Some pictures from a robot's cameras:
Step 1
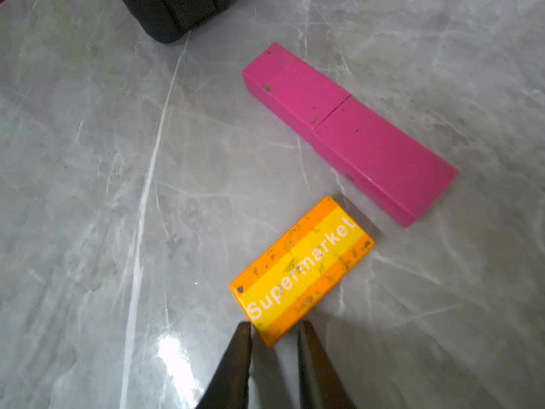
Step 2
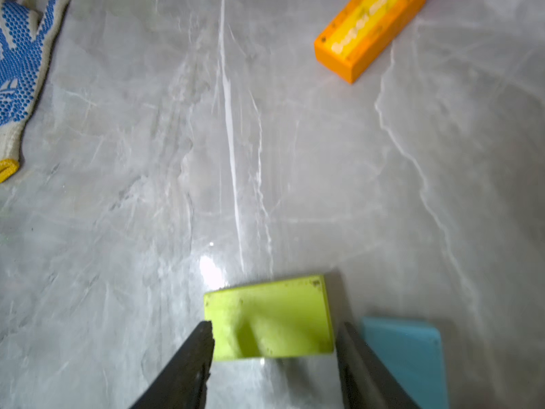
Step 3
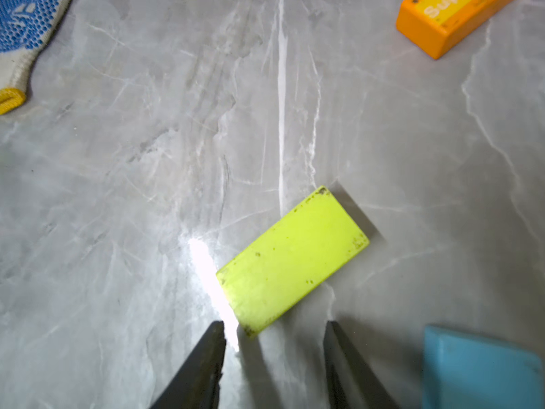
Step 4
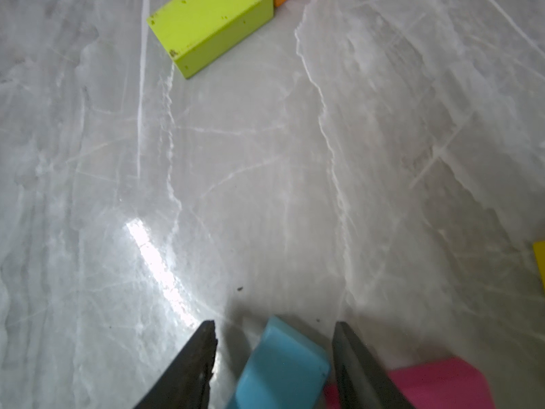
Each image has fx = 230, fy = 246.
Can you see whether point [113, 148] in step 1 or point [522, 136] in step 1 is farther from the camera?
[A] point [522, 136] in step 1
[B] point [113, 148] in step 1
[B]
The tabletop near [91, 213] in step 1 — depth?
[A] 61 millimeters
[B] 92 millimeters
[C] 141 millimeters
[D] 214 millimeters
[C]
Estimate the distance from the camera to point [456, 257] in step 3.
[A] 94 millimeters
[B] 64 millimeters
[A]
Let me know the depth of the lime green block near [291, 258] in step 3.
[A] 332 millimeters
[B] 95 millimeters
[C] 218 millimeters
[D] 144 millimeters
[B]
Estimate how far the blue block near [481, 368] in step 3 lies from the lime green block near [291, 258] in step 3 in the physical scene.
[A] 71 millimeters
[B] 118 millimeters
[A]
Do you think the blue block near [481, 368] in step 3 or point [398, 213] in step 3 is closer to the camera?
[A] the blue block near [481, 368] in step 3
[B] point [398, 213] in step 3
[A]
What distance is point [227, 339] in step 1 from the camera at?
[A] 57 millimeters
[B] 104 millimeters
[B]
